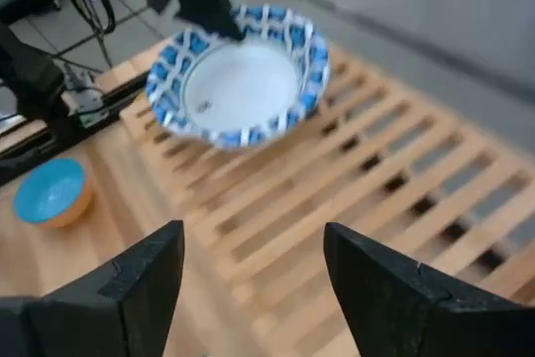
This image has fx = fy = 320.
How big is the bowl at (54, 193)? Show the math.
Physical size: about 11.6 cm
Opposite edges: (27, 222), (81, 168)
Size in the image = sqrt((81 - 27)^2 + (222 - 168)^2) = 76 px
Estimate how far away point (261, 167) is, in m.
0.31
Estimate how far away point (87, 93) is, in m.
0.67
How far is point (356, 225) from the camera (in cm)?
25.5
